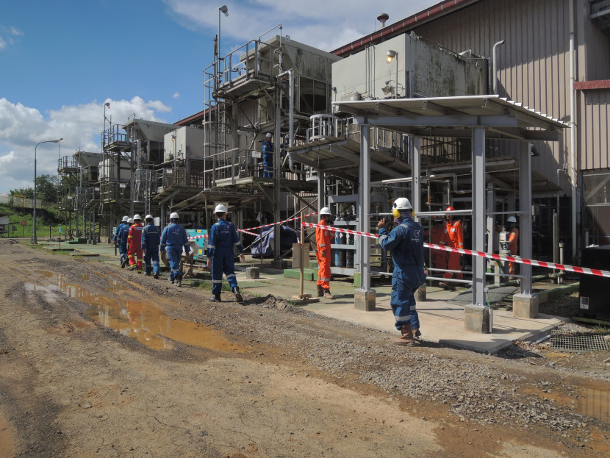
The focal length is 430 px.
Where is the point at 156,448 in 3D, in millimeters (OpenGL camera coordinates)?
(-1139, -1676, -3293)

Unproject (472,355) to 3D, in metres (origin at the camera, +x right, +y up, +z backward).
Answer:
(2.15, -1.63, -5.54)

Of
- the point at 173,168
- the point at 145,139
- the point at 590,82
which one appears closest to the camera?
the point at 590,82

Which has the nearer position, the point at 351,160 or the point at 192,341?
the point at 192,341

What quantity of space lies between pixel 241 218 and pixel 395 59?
8469mm

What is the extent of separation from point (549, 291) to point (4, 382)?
32.1ft

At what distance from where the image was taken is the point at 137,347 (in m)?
6.05

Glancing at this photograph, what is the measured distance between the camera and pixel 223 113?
1877 cm

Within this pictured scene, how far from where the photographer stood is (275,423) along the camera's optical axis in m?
3.72

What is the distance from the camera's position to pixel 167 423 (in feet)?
12.1

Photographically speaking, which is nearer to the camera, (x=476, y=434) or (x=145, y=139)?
(x=476, y=434)

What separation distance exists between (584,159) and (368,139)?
855 centimetres

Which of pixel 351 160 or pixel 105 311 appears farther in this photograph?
pixel 351 160

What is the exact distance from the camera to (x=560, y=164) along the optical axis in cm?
1339

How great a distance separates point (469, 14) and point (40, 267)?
18926 millimetres

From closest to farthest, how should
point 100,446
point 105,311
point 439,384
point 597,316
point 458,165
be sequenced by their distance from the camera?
point 100,446
point 439,384
point 597,316
point 105,311
point 458,165

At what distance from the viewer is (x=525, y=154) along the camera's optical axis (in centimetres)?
765

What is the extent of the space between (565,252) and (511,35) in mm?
7486

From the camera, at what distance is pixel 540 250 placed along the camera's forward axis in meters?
14.0

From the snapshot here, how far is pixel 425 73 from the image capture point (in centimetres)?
1340

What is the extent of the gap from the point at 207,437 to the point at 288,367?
71.9 inches

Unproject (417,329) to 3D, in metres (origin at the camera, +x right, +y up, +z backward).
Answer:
(1.59, -1.43, -6.12)

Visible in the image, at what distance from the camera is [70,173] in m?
37.7
